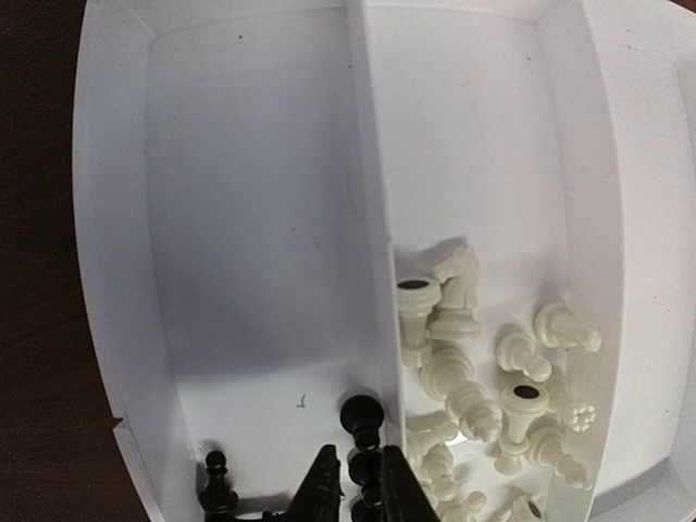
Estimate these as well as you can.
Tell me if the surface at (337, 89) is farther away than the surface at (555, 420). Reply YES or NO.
NO.

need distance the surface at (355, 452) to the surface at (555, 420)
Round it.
3 inches.

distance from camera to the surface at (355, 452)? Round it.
5 inches.

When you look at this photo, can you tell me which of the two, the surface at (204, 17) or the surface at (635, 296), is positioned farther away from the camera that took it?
The surface at (635, 296).

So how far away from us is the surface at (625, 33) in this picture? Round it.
4 inches.

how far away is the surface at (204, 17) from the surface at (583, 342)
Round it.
7 inches.

